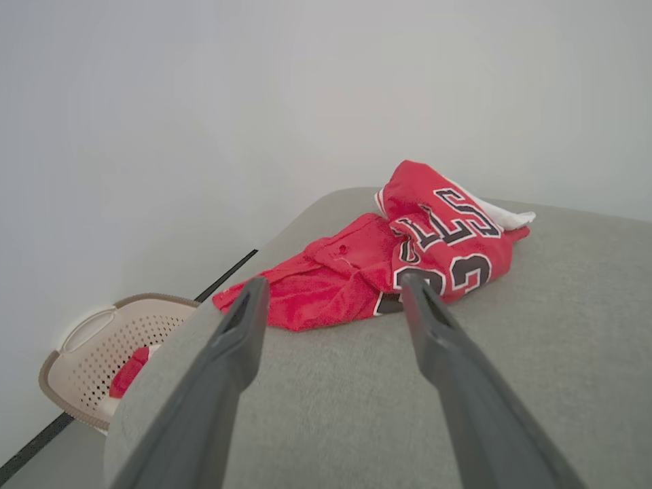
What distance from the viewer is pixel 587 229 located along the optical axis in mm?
392

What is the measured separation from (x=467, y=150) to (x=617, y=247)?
0.327 m

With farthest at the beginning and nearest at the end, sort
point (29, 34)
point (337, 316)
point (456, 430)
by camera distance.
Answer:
1. point (29, 34)
2. point (337, 316)
3. point (456, 430)

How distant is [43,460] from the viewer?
2.122ft

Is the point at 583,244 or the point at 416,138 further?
the point at 416,138

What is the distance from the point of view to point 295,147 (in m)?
0.780

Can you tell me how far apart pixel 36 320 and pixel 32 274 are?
0.088m

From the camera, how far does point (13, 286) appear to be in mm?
561

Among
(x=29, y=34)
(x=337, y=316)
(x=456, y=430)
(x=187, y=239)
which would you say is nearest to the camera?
(x=456, y=430)

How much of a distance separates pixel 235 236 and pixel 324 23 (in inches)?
24.13

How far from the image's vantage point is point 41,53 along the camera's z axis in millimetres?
518

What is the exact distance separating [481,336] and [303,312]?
15.4 centimetres

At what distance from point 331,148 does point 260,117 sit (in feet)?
0.617

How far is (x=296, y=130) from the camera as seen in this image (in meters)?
0.756

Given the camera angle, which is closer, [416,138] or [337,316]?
[337,316]

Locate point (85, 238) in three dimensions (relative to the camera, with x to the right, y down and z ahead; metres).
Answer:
(-0.460, -0.011, 0.643)

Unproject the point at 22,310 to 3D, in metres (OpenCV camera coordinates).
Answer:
(-0.529, 0.114, 0.582)

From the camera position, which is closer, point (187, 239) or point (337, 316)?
point (337, 316)

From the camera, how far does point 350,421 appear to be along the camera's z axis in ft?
0.768

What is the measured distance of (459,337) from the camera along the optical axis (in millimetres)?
75

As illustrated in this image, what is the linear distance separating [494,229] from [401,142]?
40.7cm

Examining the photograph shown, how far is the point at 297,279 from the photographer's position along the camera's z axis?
35.6 cm

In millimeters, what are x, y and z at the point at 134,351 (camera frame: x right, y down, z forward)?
(-421, 235, 745)
